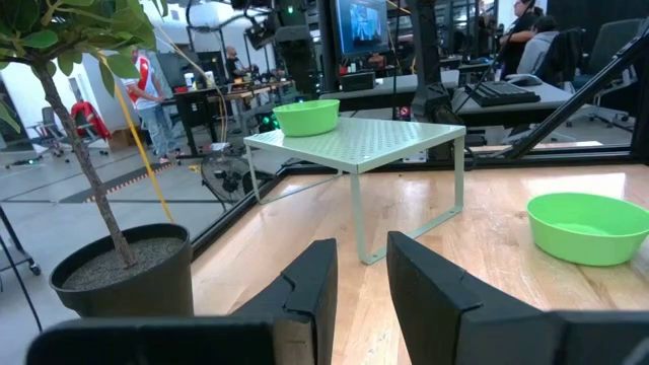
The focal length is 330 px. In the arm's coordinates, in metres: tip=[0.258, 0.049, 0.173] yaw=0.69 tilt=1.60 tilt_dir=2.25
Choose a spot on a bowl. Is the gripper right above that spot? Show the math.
Bowl: pixel (307, 115)
Going straight down, the gripper lands: below the image
Gap right in the image ≈ -0.041 m
Gap up in the image ≈ 0.445 m
Image right, in the arm's axes = (cos(yaw), sin(yaw)) = (cos(0.69), sin(0.69)) = (0.771, 0.637)
Image up, in the arm's axes = (-sin(yaw), cos(yaw)) = (-0.637, 0.771)
Move = gap right × image right + gap up × image up = -0.041 × (0.771, 0.637) + 0.445 × (-0.637, 0.771) = (-0.315, 0.317) m
Goal = tip + move = (0.258, 0.049) + (-0.315, 0.317) = (-0.057, 0.366) m
Distance to move = √((-0.315)² + 0.317²) = 0.447 m
Lined up (within 0.02 m)? 0.447 ≥ 0.02, so no
